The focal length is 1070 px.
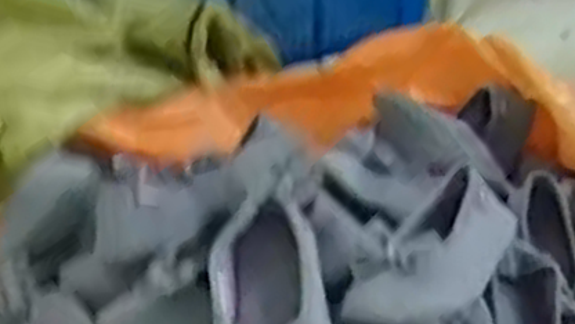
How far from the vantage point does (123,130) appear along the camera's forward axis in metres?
1.364

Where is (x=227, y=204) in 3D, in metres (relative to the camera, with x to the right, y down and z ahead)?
(-0.056, 0.040, 1.014)

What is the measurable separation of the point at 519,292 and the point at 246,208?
285 mm

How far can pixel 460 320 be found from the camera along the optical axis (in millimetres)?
915

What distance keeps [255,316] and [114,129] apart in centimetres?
57.1

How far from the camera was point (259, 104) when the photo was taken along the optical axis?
1.344 meters

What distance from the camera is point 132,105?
1368 mm

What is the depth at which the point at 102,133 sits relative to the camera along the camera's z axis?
4.453ft

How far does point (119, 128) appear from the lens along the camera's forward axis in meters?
1.364

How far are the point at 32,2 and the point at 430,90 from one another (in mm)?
541

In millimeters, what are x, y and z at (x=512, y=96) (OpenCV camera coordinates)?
(302, -88, 1424)

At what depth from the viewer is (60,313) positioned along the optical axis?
0.938 metres

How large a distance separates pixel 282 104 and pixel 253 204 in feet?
1.520

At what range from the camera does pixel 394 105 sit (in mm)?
1373

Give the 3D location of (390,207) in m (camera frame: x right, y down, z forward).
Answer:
(0.101, 0.044, 1.046)

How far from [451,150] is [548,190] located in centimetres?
17.6

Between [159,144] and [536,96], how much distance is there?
488 mm

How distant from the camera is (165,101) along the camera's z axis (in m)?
1.378
